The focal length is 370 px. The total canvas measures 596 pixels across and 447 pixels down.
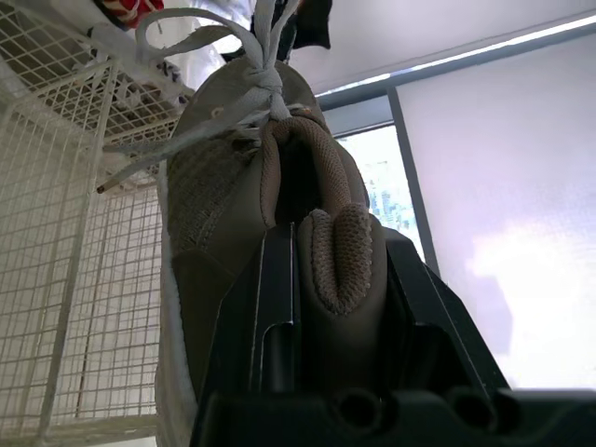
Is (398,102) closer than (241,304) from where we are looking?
No

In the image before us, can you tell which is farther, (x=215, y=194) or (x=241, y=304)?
(x=215, y=194)

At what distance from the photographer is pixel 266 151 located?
0.11 metres

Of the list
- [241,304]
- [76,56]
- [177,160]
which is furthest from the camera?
[76,56]

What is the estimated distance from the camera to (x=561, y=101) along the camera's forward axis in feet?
3.15

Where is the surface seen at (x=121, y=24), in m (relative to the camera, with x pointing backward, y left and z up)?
(-0.488, 0.245, 0.272)

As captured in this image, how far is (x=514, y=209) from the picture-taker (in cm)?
93.6

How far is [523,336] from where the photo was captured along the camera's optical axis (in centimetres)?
86.7

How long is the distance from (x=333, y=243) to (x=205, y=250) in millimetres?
44

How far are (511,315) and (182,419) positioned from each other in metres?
0.99

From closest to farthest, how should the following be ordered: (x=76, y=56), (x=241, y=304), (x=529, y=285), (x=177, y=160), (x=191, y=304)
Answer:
(x=241, y=304), (x=191, y=304), (x=177, y=160), (x=76, y=56), (x=529, y=285)

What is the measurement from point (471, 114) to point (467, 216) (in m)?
0.31

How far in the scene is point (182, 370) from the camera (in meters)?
0.08

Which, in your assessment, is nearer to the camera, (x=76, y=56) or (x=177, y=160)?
(x=177, y=160)

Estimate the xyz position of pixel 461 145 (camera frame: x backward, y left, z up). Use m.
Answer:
(-1.028, -0.455, 0.225)

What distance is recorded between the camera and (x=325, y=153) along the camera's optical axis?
10.3 cm

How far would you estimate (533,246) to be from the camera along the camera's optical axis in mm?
902

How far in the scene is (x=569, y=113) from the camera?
3.095 feet

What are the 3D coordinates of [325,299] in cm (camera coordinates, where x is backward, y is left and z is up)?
(-6.6, -0.4, -1.4)

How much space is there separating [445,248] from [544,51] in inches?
24.70

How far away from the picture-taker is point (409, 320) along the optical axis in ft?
0.20

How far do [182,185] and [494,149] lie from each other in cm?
105.6

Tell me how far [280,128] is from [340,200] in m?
0.04
